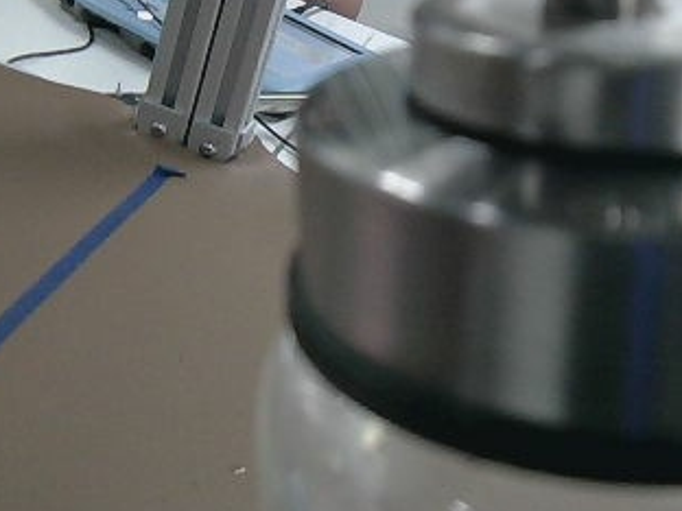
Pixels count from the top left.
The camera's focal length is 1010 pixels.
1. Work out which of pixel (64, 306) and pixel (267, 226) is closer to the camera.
pixel (64, 306)
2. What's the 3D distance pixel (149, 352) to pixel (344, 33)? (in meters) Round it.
0.78 m
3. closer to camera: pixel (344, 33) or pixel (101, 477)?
pixel (101, 477)
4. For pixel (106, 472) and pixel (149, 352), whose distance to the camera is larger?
pixel (149, 352)
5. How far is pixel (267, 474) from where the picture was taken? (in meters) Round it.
0.43 m
